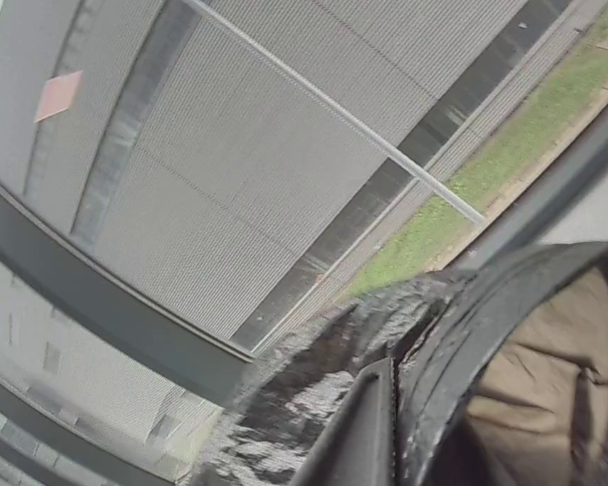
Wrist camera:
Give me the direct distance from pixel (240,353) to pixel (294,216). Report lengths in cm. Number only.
49.0
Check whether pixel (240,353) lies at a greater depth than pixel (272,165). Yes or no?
Yes
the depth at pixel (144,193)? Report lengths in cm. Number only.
88.8
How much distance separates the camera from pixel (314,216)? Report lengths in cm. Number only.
91.1
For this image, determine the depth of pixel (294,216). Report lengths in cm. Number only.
90.3
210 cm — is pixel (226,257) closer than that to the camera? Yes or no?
Yes
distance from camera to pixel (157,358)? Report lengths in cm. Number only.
100.9
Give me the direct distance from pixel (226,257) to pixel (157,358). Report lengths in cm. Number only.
35.7
